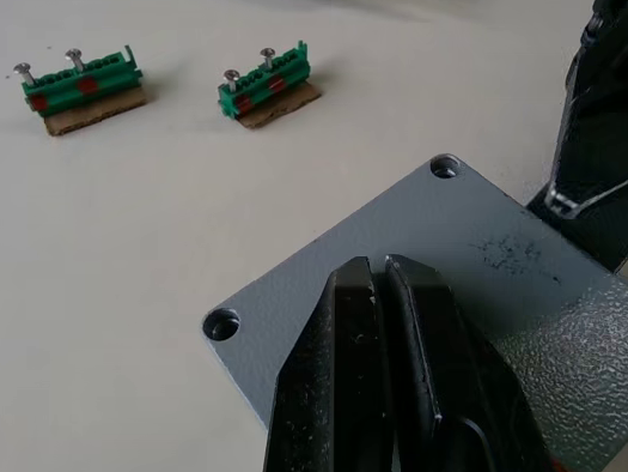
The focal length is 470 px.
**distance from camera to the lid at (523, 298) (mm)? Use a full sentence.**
The z-distance from the camera to the lid at (523, 298) is 100 millimeters.

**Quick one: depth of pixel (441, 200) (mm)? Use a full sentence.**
The distance from the camera to pixel (441, 200) is 120 millimeters.

